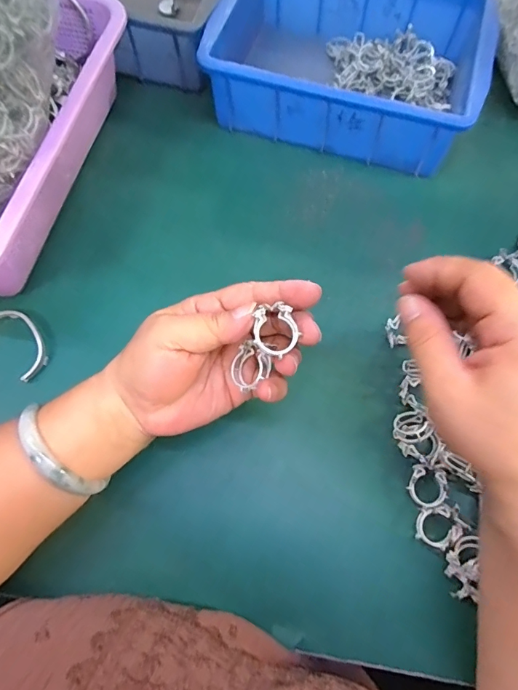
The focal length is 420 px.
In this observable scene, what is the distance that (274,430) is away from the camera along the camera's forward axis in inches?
12.46

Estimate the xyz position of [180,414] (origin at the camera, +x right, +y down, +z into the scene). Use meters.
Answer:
(-0.046, 0.041, 0.252)

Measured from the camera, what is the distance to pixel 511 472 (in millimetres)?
181

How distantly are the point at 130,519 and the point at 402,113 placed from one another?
0.381 m

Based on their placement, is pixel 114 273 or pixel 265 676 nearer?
pixel 265 676

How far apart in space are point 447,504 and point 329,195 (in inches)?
10.97

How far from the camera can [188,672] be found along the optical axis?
0.641 feet

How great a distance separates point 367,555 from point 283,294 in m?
0.188

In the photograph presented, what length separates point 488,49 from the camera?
1.164 feet

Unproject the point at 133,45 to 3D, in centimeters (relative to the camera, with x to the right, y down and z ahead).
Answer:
(-12.0, -28.8, 40.0)

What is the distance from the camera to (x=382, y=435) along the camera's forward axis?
30.6 cm

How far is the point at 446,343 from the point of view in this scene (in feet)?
0.658

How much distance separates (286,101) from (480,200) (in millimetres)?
202

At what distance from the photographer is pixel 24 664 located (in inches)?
7.07

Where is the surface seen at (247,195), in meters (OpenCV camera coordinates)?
(-0.011, -0.143, 0.397)

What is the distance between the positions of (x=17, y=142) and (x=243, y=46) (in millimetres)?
281

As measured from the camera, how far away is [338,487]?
298mm

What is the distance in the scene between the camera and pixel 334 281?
35.8 cm

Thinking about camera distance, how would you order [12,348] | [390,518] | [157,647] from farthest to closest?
[12,348], [390,518], [157,647]

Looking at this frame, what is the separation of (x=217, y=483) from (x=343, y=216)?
0.838ft

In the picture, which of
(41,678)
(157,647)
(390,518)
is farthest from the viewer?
(390,518)

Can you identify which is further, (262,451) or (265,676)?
(262,451)
